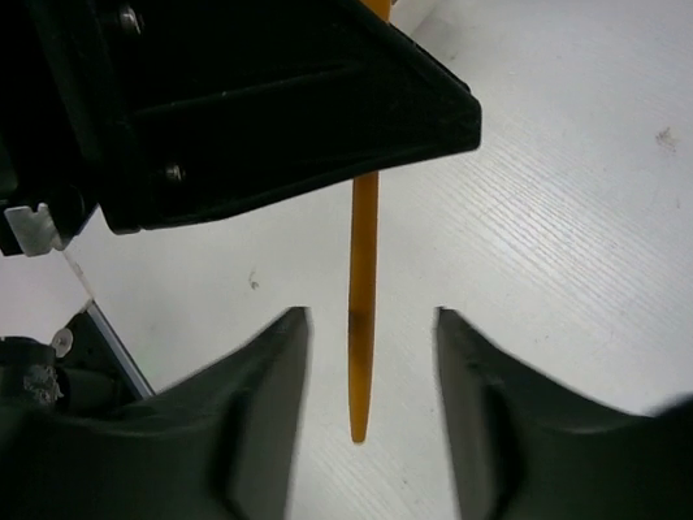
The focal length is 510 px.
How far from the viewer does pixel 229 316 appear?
0.47 metres

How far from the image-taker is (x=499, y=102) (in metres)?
0.42

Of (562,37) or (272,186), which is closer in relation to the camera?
(272,186)

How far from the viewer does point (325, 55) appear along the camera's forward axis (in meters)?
0.10

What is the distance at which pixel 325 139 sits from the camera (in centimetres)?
11.3

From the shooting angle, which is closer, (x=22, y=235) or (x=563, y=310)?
(x=22, y=235)

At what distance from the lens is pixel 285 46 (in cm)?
10.1

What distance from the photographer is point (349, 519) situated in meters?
0.38

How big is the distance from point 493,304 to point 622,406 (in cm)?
10.8

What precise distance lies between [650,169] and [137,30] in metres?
0.37

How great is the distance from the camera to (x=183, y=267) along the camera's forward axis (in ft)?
1.68

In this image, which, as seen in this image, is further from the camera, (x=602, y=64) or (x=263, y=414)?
(x=602, y=64)

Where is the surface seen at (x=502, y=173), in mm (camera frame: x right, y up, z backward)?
(126, 70, -406)

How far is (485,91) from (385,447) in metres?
0.30

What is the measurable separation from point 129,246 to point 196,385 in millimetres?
505

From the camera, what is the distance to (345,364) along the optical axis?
0.41 m

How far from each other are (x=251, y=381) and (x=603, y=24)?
44.6cm

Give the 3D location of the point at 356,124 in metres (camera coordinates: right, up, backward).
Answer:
(0.002, 0.030, -0.112)

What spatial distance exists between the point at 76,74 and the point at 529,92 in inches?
15.54

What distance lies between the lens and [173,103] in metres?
0.10

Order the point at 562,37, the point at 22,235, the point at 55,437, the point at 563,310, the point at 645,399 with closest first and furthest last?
1. the point at 55,437
2. the point at 22,235
3. the point at 645,399
4. the point at 563,310
5. the point at 562,37

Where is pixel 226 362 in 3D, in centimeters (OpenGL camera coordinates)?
(-2.4, -2.0, -10.3)

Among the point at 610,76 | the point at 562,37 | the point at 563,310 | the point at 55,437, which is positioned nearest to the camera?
the point at 55,437
